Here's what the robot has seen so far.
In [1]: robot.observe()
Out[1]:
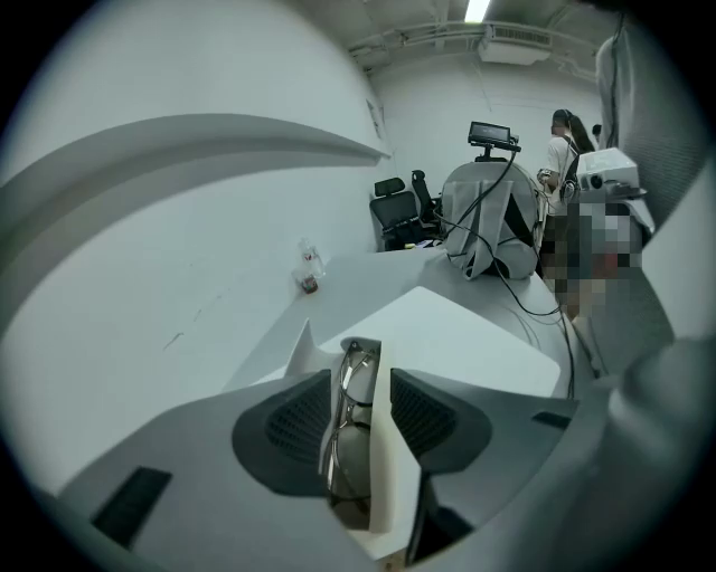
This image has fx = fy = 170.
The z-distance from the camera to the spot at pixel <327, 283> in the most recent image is 80.9 cm.
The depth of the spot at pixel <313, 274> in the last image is 82.9 cm.
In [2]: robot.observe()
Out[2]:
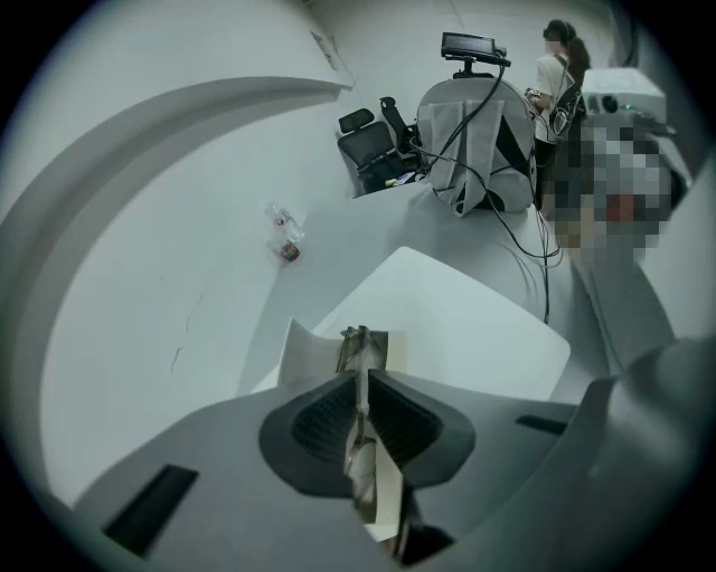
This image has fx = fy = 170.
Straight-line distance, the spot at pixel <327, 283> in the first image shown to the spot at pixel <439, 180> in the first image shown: 273.3 cm.
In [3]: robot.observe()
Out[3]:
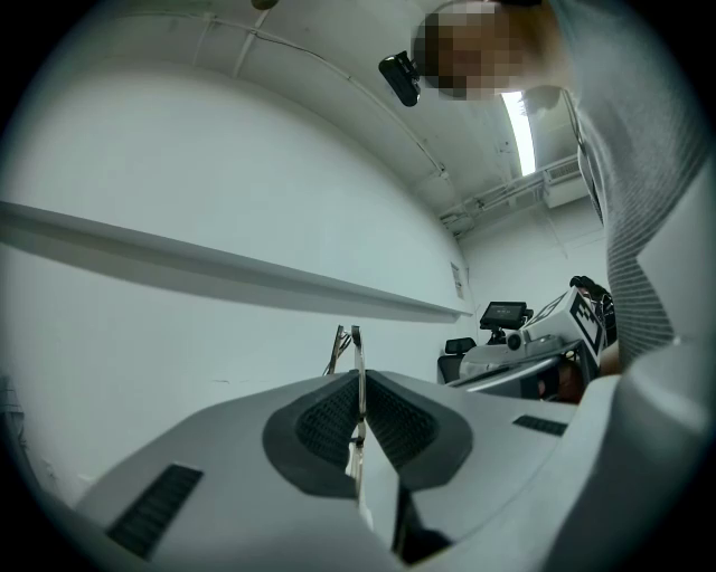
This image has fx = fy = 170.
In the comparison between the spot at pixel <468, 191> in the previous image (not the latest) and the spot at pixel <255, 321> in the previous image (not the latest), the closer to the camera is the spot at pixel <468, 191> in the previous image (not the latest).
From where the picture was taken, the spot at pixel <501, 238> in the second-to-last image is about 35.7 cm away.
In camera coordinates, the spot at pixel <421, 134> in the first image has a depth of 210.2 cm.
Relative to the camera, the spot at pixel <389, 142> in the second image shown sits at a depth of 134.9 cm.
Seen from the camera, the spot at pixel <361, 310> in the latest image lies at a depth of 112.7 cm.
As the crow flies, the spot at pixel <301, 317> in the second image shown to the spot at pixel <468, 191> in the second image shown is 57.2 cm.
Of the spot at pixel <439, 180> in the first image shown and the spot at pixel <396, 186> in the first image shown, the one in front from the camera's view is the spot at pixel <396, 186> in the first image shown.
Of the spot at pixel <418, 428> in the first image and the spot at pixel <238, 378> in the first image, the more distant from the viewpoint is the spot at pixel <238, 378> in the first image.
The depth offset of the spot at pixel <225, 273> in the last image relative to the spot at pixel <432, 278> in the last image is -106.1 cm.
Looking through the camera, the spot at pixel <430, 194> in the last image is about 218.7 cm away.
